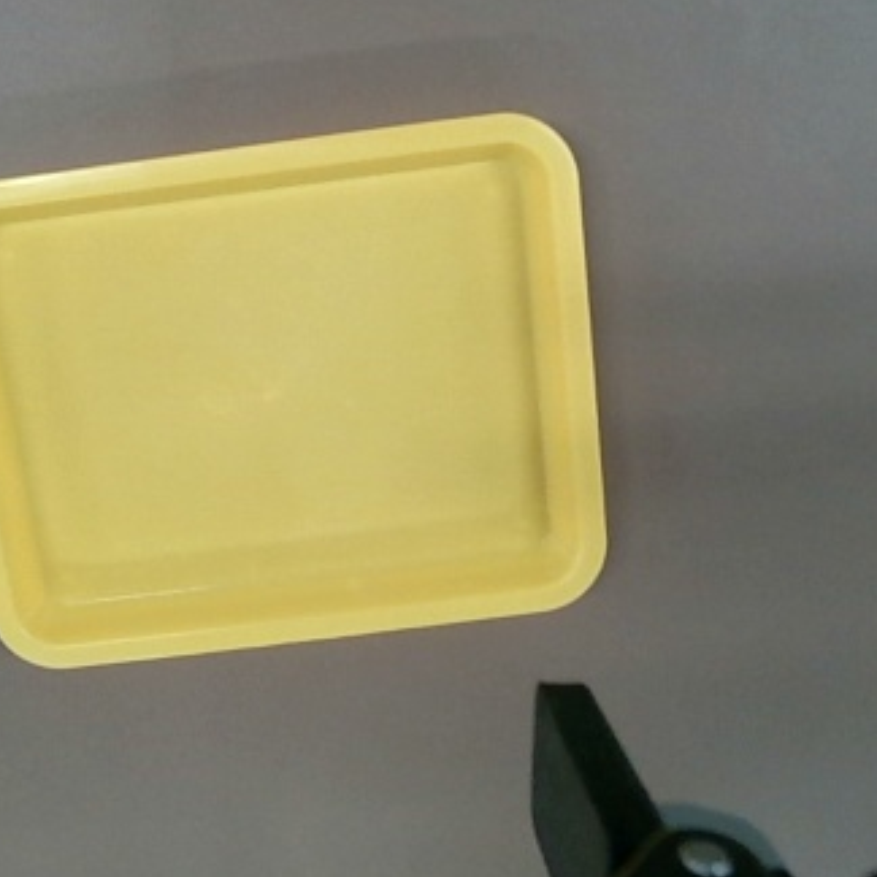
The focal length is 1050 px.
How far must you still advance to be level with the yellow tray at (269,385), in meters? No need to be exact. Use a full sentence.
In the gripper's forward direction, the gap from the tips to the yellow tray at (269,385) measures 0.40 meters.
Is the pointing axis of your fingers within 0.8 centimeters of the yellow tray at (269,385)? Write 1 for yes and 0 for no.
0
